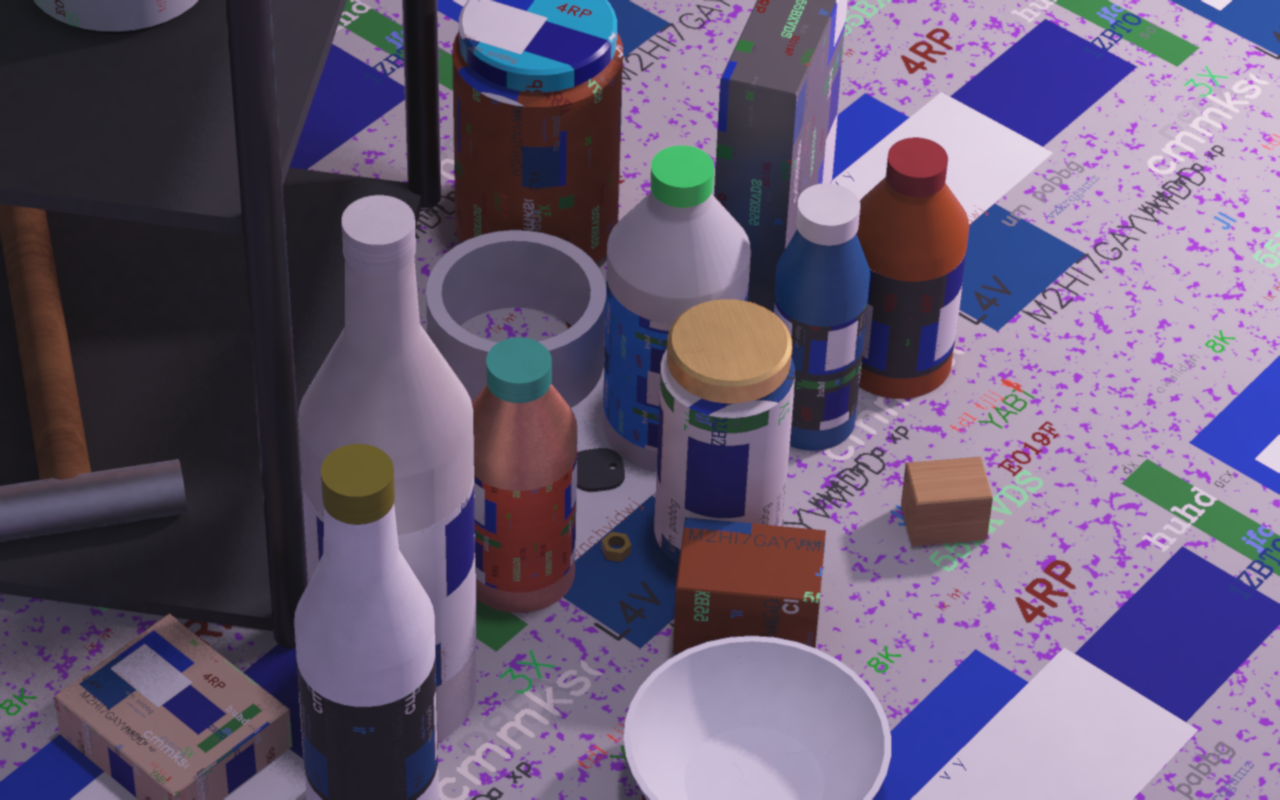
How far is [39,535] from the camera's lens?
5.561 ft

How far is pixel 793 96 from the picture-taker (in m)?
1.692

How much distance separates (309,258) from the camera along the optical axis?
184.5 centimetres

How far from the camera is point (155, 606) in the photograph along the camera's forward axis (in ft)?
5.498

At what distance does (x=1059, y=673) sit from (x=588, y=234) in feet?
1.163

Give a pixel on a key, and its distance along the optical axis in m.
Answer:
(599, 470), 1.751 m

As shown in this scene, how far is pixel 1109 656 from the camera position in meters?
1.677

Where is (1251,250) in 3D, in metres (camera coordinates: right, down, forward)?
(0.330, -0.081, 1.881)

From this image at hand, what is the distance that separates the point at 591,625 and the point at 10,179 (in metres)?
0.369

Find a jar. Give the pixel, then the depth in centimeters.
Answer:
(538, 120), 176.2 centimeters

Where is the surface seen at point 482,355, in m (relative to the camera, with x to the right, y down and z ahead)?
(-0.079, -0.022, 1.747)

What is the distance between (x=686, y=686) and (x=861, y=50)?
50.3cm

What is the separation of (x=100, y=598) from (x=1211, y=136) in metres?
0.682

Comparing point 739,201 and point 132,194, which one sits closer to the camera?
point 132,194

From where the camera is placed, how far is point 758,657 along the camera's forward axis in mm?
1635

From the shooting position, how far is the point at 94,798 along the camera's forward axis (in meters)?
1.602

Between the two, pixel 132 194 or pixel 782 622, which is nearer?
pixel 132 194

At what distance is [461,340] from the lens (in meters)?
1.749
